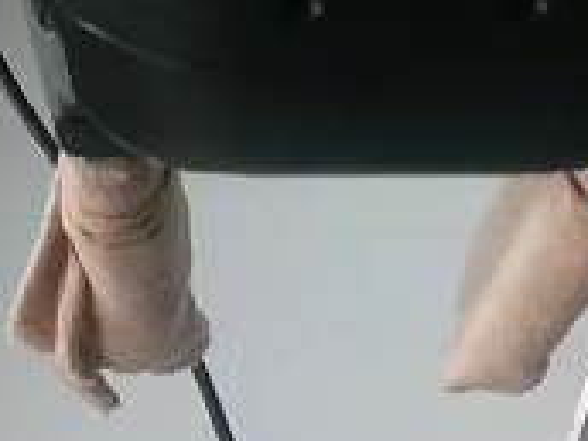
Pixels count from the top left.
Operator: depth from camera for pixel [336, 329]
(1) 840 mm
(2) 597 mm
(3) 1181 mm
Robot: 3
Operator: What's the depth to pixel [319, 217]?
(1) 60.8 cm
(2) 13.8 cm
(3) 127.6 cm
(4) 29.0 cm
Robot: 3
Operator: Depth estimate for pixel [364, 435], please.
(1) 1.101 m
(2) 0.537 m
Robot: 1
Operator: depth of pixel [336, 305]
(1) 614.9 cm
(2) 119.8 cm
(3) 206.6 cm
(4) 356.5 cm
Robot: 2
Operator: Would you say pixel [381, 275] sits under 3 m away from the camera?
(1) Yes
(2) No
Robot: 1
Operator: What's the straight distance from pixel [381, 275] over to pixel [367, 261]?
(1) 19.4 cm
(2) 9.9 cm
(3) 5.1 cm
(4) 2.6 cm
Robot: 4
